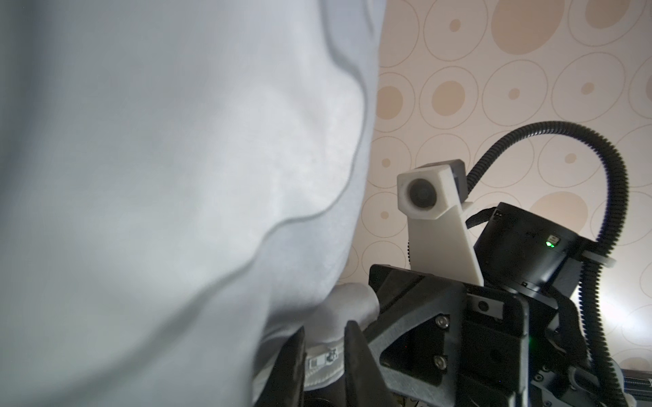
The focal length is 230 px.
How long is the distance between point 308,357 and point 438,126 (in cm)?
45.4

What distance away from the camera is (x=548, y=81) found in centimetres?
39.3

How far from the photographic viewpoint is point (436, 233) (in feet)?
0.553

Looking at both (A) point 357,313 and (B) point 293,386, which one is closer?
(B) point 293,386

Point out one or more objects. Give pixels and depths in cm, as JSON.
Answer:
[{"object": "zip hem", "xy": [326, 375], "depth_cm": 10.7}]

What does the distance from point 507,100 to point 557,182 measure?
0.174 metres

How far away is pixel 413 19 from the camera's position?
1.340 ft

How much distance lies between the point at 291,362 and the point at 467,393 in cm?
13.1

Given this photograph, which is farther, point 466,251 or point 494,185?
point 494,185

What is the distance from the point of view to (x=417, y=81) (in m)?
0.429

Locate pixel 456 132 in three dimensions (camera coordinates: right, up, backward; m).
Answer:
(0.255, 0.122, -0.436)

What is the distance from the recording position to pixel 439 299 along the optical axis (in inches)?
5.40

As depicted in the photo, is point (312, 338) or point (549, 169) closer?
point (312, 338)

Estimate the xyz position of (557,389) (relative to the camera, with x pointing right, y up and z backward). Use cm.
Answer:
(18.3, -13.9, -17.8)

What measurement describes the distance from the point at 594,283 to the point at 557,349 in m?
0.058

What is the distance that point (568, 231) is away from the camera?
0.175 m

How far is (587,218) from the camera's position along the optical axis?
42.9cm

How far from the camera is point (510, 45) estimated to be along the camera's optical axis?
0.391 metres
